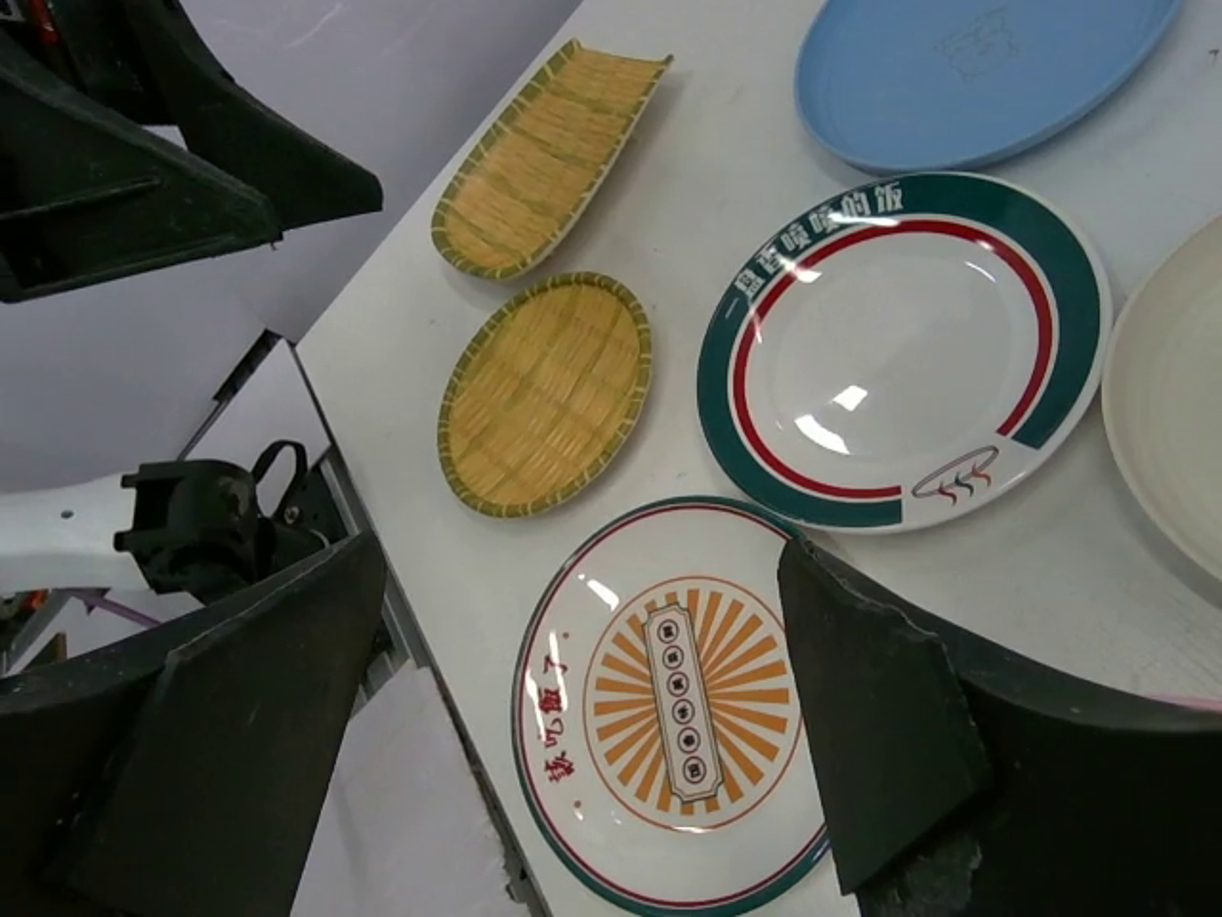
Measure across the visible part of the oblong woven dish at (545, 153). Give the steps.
Actual size ~ 20.8 cm
Opposite edges: (466, 272), (609, 53)
Size in pixels = sqrt((609 - 466)**2 + (272 - 53)**2) = 262 px
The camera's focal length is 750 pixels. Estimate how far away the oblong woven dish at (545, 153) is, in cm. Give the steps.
Depth = focal length * actual size / size in pixels = 750 * 20.8 / 262 = 59.5 cm
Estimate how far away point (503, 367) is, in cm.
53.9
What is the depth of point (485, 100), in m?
0.738
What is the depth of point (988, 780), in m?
0.068
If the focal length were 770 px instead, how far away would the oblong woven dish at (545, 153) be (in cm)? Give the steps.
Depth = focal length * actual size / size in pixels = 770 * 20.8 / 262 = 61.1 cm
